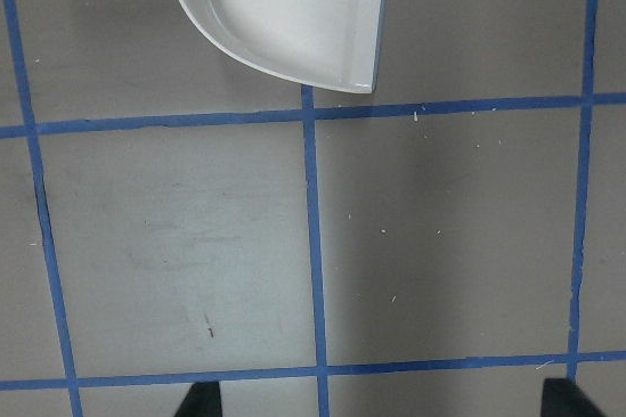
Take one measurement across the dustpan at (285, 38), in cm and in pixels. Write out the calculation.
Physical size ≈ 13.8 cm
Endpoints: (208, 38), (379, 38)
Size in the image = 379 − 208 = 171 px
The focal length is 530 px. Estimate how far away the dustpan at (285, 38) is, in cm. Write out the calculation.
Distance from the camera = focal length × physical size / size in the image = 530 × 13.8 / 171 = 42.8 cm
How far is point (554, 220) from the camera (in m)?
0.479
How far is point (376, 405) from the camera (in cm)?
51.8
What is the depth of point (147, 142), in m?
0.458
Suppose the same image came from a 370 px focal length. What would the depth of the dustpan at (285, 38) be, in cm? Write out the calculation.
Distance from the camera = focal length × physical size / size in the image = 370 × 13.8 / 171 = 29.9 cm
